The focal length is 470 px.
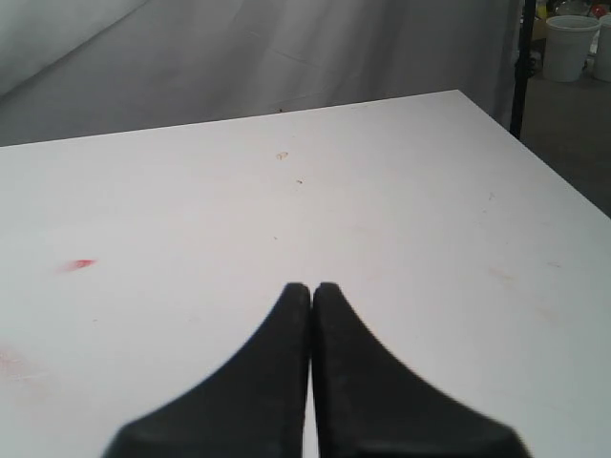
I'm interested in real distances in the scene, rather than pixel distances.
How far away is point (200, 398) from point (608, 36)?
2.75 meters

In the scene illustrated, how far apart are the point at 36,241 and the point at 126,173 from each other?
135 millimetres

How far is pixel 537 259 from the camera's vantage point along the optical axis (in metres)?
0.39

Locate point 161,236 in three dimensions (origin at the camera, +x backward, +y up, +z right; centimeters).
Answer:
(-45.2, -2.4, -13.7)

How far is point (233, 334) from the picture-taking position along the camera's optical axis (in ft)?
1.13

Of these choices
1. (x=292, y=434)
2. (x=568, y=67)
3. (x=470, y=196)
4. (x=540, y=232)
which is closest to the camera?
(x=292, y=434)

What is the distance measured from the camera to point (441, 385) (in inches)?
11.79

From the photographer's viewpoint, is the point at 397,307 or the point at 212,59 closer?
the point at 397,307

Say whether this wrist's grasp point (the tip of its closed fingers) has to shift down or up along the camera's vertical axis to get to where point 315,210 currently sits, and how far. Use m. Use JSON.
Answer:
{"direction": "up", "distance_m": 0.034}

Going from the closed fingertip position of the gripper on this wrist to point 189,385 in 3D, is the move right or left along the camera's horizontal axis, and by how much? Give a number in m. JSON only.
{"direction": "left", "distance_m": 0.077}

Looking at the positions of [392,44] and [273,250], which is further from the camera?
[392,44]

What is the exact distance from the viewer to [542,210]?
0.44 m

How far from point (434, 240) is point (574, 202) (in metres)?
0.15

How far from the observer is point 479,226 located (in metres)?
0.43

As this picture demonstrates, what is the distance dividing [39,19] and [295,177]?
589 millimetres

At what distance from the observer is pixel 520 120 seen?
987 mm

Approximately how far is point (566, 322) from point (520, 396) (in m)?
0.08

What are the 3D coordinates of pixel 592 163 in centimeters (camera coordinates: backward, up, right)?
(-175.2, 17.4, 106.1)

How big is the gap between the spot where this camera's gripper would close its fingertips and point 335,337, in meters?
0.03

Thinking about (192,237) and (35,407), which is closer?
(35,407)

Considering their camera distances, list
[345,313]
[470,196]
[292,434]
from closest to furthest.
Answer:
[292,434] → [345,313] → [470,196]

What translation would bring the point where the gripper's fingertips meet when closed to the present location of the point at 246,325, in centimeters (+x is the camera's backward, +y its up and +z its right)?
(-23.1, -5.2, -4.4)

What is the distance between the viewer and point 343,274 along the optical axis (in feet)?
1.28

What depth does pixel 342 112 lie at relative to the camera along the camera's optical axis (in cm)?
66.7

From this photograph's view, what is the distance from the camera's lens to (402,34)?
92.0 cm

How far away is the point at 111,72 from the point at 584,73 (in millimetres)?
2448

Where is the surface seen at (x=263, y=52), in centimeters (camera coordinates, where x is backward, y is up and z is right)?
(-90.3, 30.2, -7.9)
